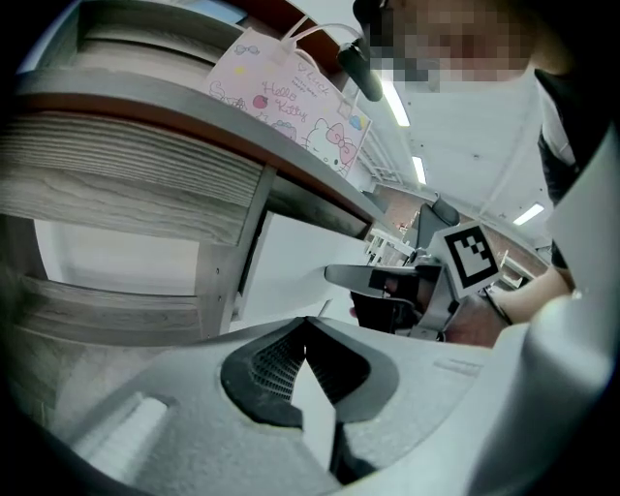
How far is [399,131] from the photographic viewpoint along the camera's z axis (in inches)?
82.11

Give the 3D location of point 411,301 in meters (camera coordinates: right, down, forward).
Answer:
(0.101, 0.055, 0.119)

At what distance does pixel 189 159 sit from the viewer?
7.0cm

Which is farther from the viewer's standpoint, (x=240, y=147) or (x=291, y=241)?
(x=291, y=241)

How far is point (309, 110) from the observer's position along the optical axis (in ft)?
0.756

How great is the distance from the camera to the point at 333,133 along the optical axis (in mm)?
276

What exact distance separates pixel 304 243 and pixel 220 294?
4.68 inches

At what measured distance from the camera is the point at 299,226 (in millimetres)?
137

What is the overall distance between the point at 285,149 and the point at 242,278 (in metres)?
0.125

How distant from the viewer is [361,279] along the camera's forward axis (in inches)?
5.68

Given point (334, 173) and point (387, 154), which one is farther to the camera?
point (387, 154)

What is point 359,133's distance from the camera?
0.303m

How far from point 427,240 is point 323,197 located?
1116 millimetres

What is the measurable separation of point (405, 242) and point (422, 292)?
85.65 inches

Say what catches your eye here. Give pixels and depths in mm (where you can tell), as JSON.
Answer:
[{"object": "white panel", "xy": [300, 262], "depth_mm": 156}, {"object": "pink cartoon bag", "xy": [291, 92]}]

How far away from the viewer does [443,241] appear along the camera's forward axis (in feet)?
0.330

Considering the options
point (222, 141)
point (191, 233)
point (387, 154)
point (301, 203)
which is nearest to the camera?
point (222, 141)

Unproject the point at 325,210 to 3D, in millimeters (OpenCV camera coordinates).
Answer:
(23, -45, 183)
